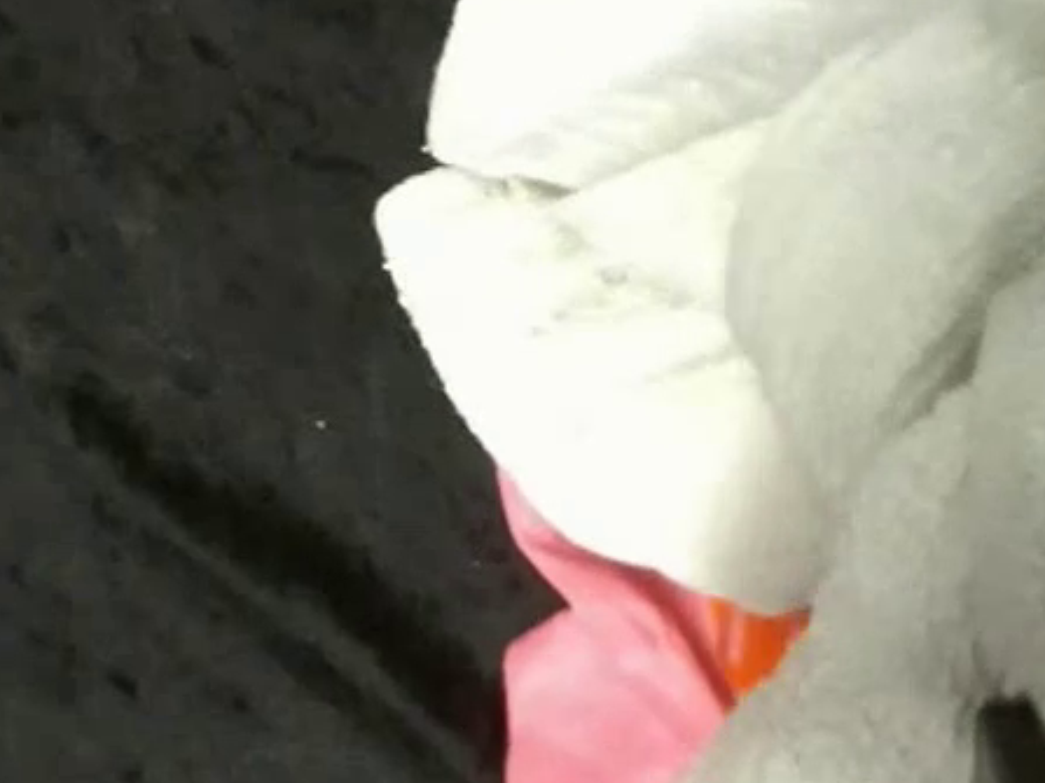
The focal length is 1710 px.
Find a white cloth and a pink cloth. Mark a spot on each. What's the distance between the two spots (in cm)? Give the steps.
White cloth: pixel (985, 239), depth: about 20.3 cm
Pink cloth: pixel (611, 671), depth: about 34.6 cm
Offset across the image: about 8.2 cm
Depth offset = 34.6 - 20.3 = 14.3 cm
Distance = sqrt(offset across the image^2 + depth offset^2) = sqrt(8.2^2 + 14.3^2) = 16.5 cm
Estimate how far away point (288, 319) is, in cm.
34.3
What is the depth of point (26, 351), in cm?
34.5
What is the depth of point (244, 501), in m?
0.35
